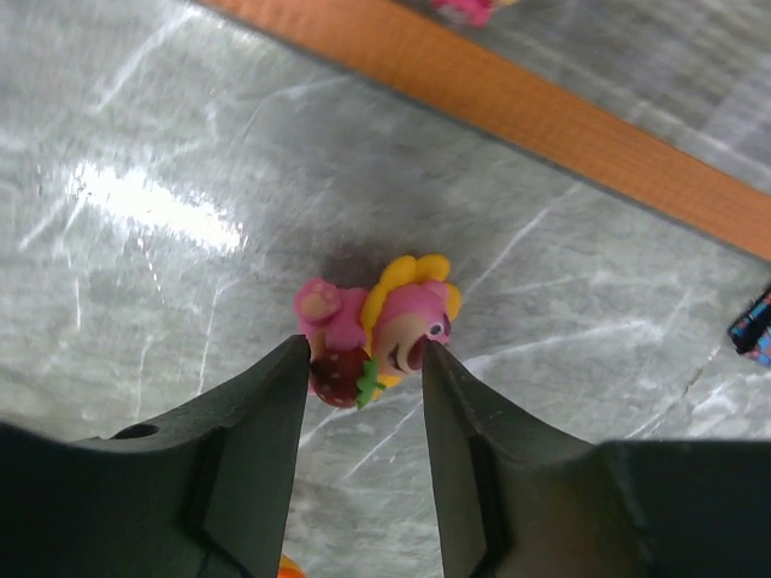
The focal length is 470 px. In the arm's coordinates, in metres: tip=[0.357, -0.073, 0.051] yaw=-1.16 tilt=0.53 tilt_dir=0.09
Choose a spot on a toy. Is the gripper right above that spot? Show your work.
Toy: pixel (368, 336)
Where the gripper would land: (363, 343)
Error right in the image ≈ 0.002 m
Error up in the image ≈ 0.000 m
Image right, in the arm's axes = (cos(yaw), sin(yaw)) = (cos(-1.16), sin(-1.16)) = (0.399, -0.917)
Image up, in the arm's axes = (-sin(yaw), cos(yaw)) = (0.917, 0.399)
Move = error right * image right + error up * image up = 0.002 * (0.399, -0.917) + 0.000 * (0.917, 0.399) = (0.001, -0.002) m
Target = tip + move = (0.357, -0.073) + (0.001, -0.002) = (0.358, -0.075) m
Distance to move = sqrt(0.001^2 + (-0.002)^2) = 0.002 m
Lined up (within 0.02 m)? 0.002 < 0.02, so yes
